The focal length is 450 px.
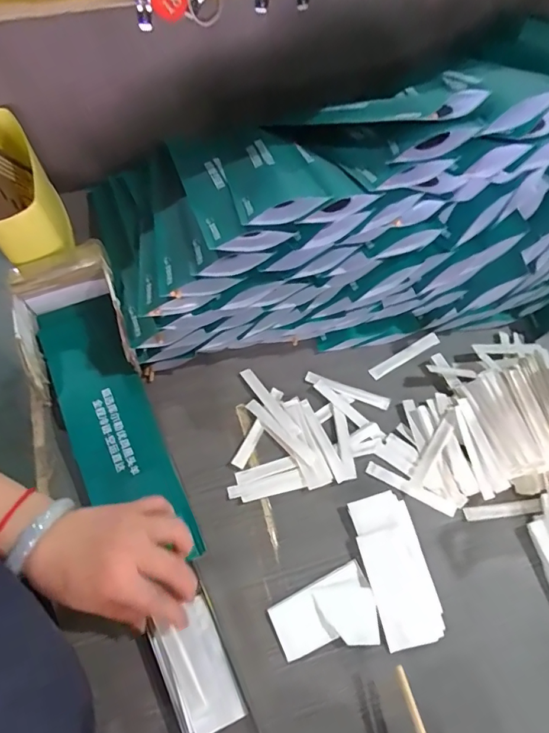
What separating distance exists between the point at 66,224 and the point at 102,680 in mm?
417

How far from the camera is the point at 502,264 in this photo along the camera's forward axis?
0.425 m

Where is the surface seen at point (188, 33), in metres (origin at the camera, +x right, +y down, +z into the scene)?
(-0.086, -0.331, 0.448)

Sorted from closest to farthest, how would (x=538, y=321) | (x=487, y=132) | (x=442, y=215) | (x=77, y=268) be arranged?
(x=487, y=132)
(x=442, y=215)
(x=77, y=268)
(x=538, y=321)

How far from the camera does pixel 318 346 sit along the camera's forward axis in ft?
1.632

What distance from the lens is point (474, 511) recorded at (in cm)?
43.7

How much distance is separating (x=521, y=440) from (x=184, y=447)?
12.84 inches

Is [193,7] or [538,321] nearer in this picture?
[193,7]

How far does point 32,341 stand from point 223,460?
0.753ft

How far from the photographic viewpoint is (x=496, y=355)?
1.623 ft

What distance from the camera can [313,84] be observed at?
0.537 metres

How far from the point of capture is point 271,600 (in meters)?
0.401

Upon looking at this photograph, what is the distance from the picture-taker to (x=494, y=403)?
44.1 centimetres

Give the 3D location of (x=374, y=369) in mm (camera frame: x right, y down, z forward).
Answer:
(110, 3, 495)

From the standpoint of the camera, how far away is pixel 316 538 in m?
0.425

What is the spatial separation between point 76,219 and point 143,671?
53.2 centimetres

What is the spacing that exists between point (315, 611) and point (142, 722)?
6.34 inches

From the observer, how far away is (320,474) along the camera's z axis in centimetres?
43.4

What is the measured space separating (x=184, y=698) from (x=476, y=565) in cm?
27.9

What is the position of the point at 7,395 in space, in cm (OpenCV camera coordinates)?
(-64.7, 7.1, 109.5)

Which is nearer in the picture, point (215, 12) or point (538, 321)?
point (215, 12)

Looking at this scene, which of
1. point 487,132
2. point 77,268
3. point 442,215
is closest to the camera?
point 487,132

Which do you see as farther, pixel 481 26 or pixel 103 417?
pixel 481 26
